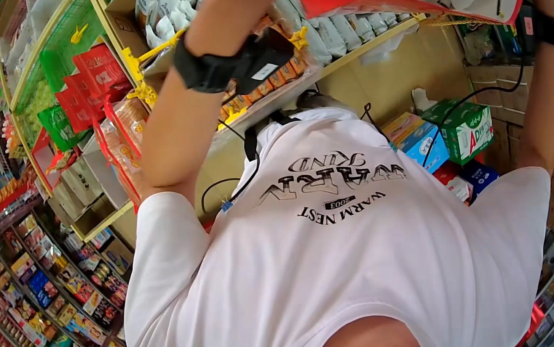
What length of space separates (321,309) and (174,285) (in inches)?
5.21

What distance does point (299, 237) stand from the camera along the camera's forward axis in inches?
8.11

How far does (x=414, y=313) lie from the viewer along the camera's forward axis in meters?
0.13

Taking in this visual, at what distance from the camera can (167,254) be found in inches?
7.90

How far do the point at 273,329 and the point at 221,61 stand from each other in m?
0.20

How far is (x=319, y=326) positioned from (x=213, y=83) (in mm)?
201

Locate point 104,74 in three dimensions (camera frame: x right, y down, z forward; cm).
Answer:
(-55.6, -30.8, 55.3)

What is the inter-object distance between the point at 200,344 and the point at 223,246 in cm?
10.1

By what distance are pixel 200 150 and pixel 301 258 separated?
0.15 metres

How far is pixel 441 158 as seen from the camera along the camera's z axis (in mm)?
1038

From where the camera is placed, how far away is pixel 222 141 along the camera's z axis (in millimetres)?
571

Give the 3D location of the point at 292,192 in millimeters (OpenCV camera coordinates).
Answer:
(18, 22, 268)

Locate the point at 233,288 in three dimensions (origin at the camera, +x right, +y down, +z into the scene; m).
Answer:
(-0.035, 0.097, 0.177)

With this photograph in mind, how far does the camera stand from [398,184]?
9.42 inches

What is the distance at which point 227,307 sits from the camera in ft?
0.54

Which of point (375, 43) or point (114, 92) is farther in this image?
point (114, 92)

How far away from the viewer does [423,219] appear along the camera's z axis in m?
0.19

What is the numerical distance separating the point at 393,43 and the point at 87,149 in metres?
1.19

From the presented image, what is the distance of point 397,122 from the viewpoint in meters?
1.28
